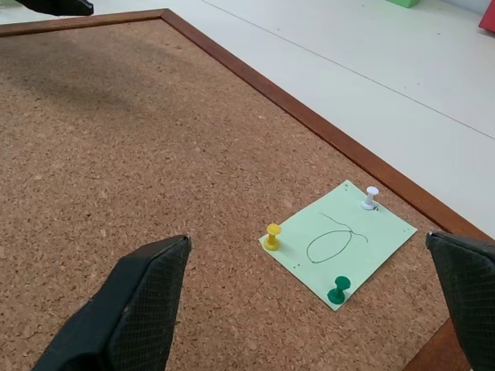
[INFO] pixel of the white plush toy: Can't see any white plush toy
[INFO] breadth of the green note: 5 centimetres
